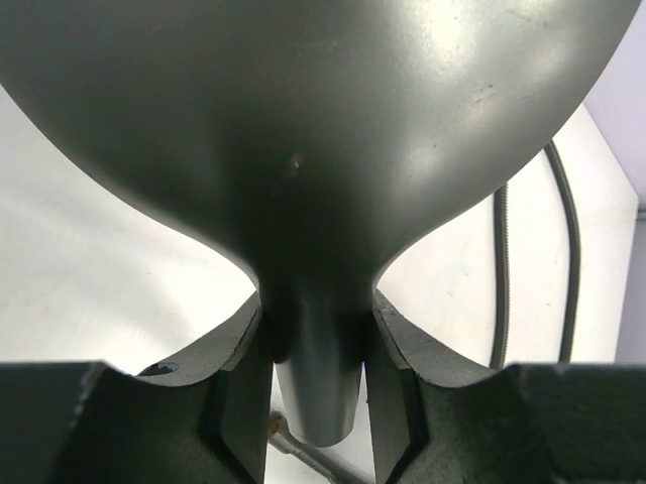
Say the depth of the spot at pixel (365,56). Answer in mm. 64 mm
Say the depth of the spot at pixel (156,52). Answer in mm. 63 mm
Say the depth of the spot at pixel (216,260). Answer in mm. 276 mm
